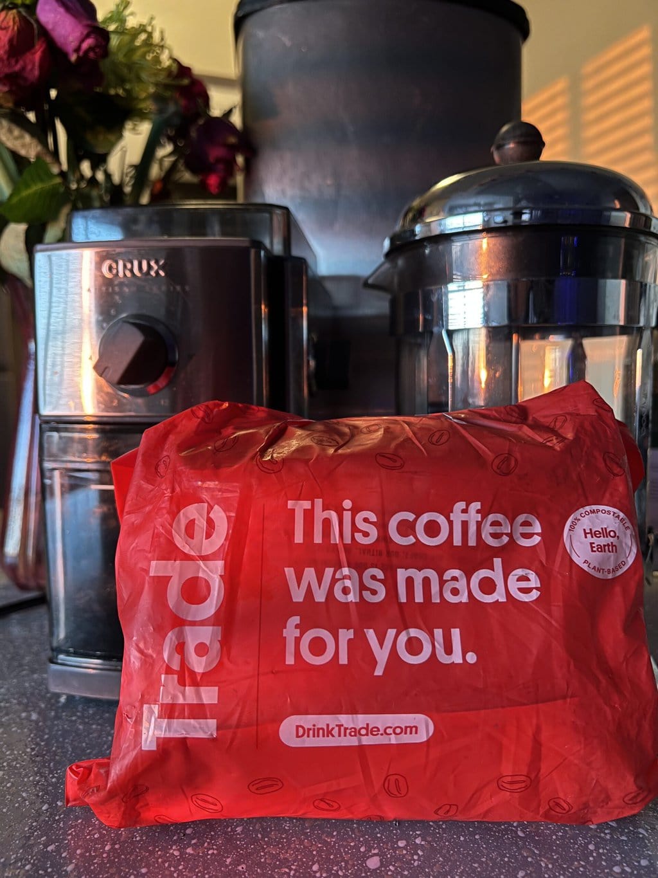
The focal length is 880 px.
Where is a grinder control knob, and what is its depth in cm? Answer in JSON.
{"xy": [136, 356], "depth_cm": 40.4}
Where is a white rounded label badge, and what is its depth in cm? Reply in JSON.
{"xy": [601, 541], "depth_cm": 34.9}
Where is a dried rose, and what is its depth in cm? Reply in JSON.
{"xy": [215, 152], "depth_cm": 65.6}
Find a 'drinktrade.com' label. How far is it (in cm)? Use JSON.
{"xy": [355, 729], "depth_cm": 33.7}
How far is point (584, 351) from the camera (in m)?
0.44
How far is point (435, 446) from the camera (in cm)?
36.3
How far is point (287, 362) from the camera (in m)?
0.44
